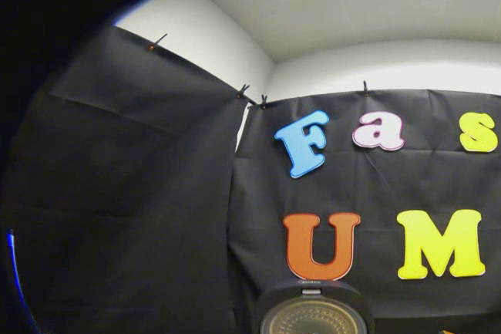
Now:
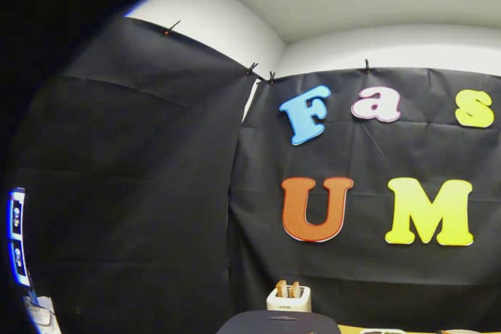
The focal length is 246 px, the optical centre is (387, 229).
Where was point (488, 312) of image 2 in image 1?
out of view
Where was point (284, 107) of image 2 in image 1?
[279, 135]
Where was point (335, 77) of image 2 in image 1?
[332, 101]
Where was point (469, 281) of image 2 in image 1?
[484, 310]
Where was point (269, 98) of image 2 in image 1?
[262, 124]
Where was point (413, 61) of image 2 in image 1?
[412, 82]
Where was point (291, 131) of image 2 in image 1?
[289, 162]
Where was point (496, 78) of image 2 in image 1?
[497, 97]
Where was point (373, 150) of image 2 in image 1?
[378, 181]
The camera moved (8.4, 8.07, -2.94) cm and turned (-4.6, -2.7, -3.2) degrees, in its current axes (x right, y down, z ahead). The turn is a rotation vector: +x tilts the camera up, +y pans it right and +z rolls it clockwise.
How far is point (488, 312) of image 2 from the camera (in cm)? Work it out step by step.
In image 1: out of view, so can't triangulate
Depth ≈ 90.2 cm
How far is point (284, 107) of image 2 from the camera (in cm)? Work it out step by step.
In image 1: (279, 135)
Lens distortion: too large to triangulate
Depth ≈ 101.3 cm
